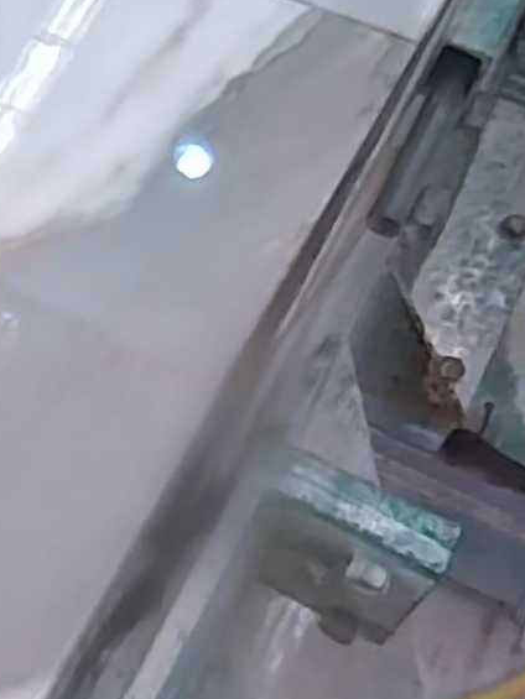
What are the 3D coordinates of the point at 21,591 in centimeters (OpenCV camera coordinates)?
(-13.3, 13.5, 52.4)

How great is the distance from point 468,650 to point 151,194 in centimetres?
86.3

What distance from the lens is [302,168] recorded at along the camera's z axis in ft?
2.121

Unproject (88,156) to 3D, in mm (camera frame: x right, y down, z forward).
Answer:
(-116, -128, 644)

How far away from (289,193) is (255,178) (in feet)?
0.081

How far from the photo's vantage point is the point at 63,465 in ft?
1.835

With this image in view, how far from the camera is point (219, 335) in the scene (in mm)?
593

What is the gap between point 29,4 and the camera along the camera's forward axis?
0.700 meters

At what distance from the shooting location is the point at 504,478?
103.0cm

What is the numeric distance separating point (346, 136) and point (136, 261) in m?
0.165

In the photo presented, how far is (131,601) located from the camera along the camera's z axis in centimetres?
57.1

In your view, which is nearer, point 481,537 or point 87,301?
point 87,301

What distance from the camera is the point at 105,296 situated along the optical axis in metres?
0.607

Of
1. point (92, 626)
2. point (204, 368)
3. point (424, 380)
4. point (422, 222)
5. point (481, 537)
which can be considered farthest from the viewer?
point (481, 537)

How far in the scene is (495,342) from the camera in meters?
0.990

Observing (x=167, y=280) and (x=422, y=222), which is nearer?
(x=167, y=280)

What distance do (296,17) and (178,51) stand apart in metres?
0.089

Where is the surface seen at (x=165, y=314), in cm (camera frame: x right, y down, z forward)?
(-6.1, -2.1, 60.1)

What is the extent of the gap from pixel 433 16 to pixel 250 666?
84.8 cm

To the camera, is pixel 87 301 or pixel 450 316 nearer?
pixel 87 301

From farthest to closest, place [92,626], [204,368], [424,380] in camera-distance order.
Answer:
[424,380]
[204,368]
[92,626]

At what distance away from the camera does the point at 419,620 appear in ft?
4.198

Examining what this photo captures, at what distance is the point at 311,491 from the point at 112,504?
12.5 cm
